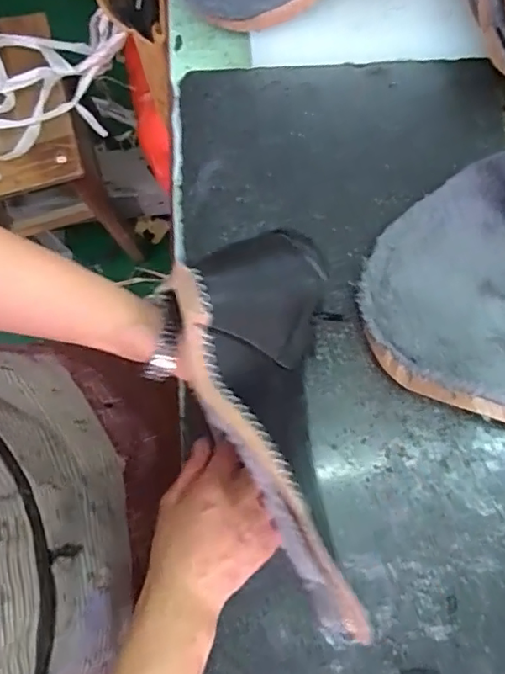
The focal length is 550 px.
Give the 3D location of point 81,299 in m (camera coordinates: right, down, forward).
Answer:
(-0.101, -0.023, 0.334)

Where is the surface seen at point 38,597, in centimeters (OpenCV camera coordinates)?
(-12.7, 15.4, 36.2)

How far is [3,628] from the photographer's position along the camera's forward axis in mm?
337

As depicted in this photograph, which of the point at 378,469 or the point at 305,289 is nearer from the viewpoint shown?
the point at 305,289

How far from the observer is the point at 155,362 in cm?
36.3

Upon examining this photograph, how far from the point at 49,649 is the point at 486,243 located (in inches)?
16.40

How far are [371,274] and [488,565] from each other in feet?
0.788

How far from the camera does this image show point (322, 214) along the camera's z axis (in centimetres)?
48.3

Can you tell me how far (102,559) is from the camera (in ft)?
1.516

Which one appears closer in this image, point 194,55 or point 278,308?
point 278,308

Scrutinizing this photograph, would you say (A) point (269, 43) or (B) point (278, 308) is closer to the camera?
(B) point (278, 308)

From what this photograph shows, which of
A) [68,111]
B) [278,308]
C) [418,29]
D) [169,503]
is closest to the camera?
[278,308]

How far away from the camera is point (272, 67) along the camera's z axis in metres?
0.518

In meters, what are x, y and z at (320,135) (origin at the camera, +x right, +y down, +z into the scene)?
(0.065, -0.190, 0.497)

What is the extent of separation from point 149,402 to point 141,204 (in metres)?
0.575

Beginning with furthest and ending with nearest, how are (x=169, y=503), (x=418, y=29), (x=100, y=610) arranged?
(x=418, y=29), (x=100, y=610), (x=169, y=503)

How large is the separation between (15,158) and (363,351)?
2.270 feet

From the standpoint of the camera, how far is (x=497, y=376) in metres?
0.405

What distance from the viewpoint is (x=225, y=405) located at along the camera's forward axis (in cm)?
30.9

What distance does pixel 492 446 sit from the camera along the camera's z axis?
44.2 cm

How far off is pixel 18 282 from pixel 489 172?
35.9 cm

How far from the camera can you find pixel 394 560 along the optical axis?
1.426 ft

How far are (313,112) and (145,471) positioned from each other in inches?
15.86
